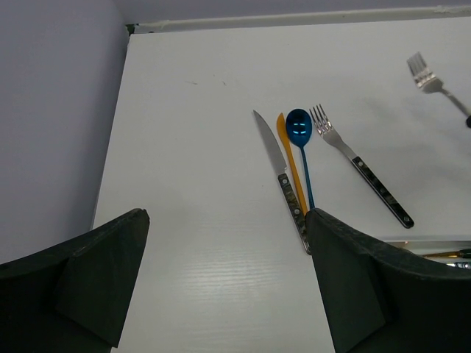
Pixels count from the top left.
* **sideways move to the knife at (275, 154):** 6 centimetres to the right
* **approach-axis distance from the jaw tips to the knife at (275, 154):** 22 centimetres
